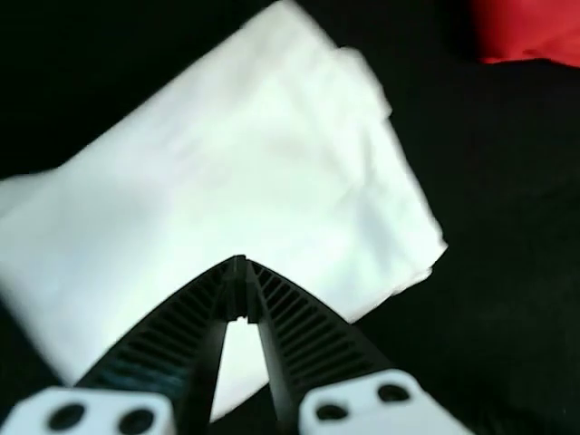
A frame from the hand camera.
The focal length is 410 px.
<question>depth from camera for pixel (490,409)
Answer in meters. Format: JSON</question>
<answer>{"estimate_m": 0.228}</answer>
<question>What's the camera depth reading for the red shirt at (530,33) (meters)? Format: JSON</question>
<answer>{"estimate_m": 0.215}</answer>
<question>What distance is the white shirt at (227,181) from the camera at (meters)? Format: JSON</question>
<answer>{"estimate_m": 0.224}</answer>
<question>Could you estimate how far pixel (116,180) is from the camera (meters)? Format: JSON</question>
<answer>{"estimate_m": 0.223}</answer>
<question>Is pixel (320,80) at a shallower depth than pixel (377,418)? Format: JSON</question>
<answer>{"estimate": false}</answer>
